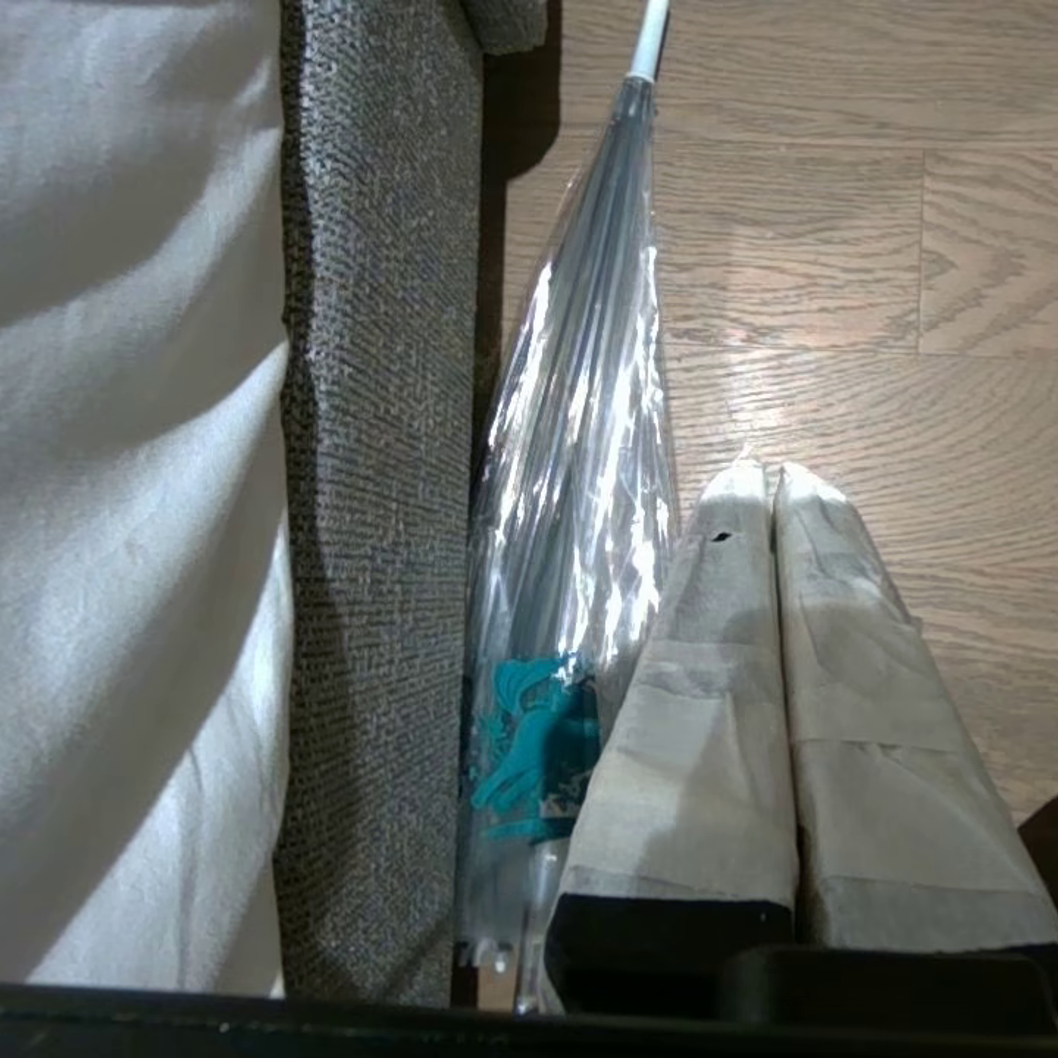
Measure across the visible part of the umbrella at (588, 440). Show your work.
Actual size: about 50.4 cm
Edges: (482, 964), (650, 139)
Size in the image = sqrt((650 - 482)^2 + (964 - 139)^2) = 842 px
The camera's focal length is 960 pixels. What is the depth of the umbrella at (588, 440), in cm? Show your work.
Distance = focal length * actual size / size in the image = 960 * 50.4 / 842 = 57.5 cm
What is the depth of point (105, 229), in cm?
19.5
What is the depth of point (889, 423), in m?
0.610
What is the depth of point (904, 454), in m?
0.609
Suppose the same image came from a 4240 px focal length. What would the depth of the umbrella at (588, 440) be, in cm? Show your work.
Distance = focal length * actual size / size in the image = 4240 * 50.4 / 842 = 253.8 cm
